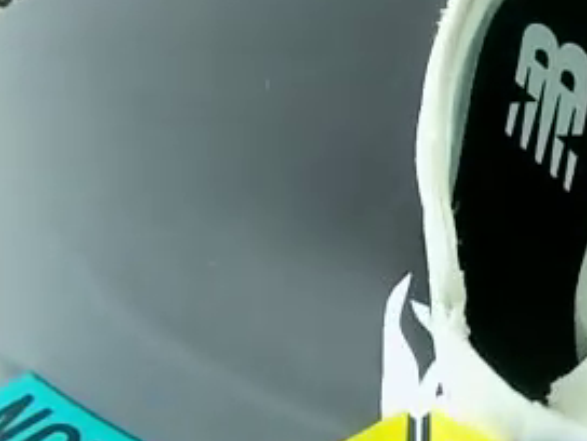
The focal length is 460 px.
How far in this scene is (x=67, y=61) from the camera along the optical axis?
335 mm

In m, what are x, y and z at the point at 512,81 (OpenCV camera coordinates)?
(0.076, -0.052, 0.145)

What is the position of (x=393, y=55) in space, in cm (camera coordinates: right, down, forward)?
(4.6, -8.1, 20.9)

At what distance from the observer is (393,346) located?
8.78 inches

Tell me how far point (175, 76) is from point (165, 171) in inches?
2.37

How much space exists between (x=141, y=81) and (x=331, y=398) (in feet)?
0.781

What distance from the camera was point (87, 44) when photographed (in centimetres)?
32.1

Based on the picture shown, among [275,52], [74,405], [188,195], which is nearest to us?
[275,52]

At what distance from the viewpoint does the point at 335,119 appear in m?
0.228

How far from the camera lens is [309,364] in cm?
25.4

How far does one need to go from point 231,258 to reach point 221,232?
0.054ft

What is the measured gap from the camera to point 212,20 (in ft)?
0.849

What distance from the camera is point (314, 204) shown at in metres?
0.239

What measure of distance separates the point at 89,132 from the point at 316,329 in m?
0.228

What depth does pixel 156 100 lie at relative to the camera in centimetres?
28.6

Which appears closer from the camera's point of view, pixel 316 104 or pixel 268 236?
pixel 316 104

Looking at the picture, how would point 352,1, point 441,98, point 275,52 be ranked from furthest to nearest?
point 275,52, point 352,1, point 441,98

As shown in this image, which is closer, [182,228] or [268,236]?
[268,236]

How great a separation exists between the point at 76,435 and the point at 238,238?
0.258 m

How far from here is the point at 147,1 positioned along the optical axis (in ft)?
0.935

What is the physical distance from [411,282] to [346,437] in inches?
4.27

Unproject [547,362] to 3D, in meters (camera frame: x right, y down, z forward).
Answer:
(0.095, 0.055, 0.149)

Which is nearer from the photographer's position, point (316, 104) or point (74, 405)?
point (316, 104)
